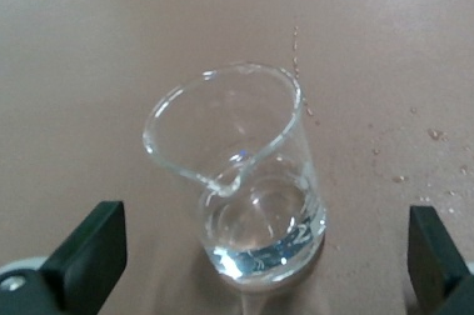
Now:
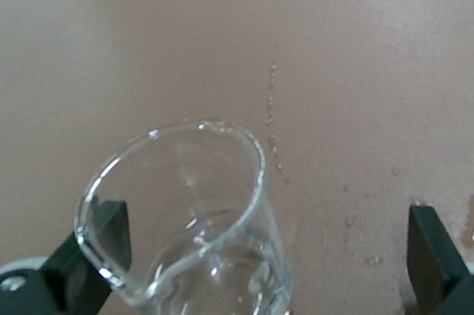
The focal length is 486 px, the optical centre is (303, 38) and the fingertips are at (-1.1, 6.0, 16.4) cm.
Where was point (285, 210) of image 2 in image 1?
[319, 144]
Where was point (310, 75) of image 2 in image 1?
[330, 38]
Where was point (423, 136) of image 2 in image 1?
[436, 81]
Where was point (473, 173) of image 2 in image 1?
out of view
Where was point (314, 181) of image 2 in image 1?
[342, 121]
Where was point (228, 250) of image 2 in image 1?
[267, 183]
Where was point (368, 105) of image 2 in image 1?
[384, 59]
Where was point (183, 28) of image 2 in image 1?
[205, 6]
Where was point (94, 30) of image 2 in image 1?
[120, 12]
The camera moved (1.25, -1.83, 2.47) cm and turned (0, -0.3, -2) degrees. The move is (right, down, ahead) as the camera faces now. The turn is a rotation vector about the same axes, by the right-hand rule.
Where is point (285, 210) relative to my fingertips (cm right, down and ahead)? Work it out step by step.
In image 1: (319, 144)
Lens distortion: small
Without the rotation = (319, 144) rotated by (0, 0.3, 2) degrees = (318, 145)
Parallax in y = 145 - 210 = -65 px
Pixels from centre = 145 - 38 = 107 px
Depth = (focal length * move down - pixels from centre * move ahead) / parallax = (486 * (-1.83) - 107 * 2.47) / (-65) = (-889.38 - 264.29) / (-65) = -1153.67 / (-65) = 17.7 cm
Right of the camera = (x - centre x) * depth / focal length = (285 - 303) * 17.7 / 486 = -0.7 cm
Down from the camera = (y - centre y) * depth / focal length = (210 - 38) * 17.7 / 486 = 6.3 cm
Offset = (right, down, depth) - fingertips = (-0.7, 6.3, 17.7) - (-1.1, 6.0, 16.4) = (0.4, 0.3, 1.3) cm
If I closed now, would that point be between the fingertips? maybe
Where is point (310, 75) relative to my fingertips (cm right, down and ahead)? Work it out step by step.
In image 1: (330, 38)
Lens distortion: small
Without the rotation = (330, 38) rotated by (0, 0.3, 2) degrees = (333, 39)
Parallax in y = 39 - 75 = -36 px
Pixels from centre = 39 - 38 = 1 px
Depth = (focal length * move down - pixels from centre * move ahead) / parallax = (486 * (-1.83) - 1 * 2.47) / (-36) = (-889.38 - 2.47) / (-36) = -891.85 / (-36) = 24.8 cm
Right of the camera = (x - centre x) * depth / focal length = (310 - 303) * 24.8 / 486 = 0.4 cm
Down from the camera = (y - centre y) * depth / focal length = (75 - 38) * 24.8 / 486 = 1.9 cm
Offset = (right, down, depth) - fingertips = (0.4, 1.9, 24.8) - (-1.1, 6.0, 16.4) = (1.5, -4.1, 8.4) cm
If I closed now, would that point be between the fingertips? no
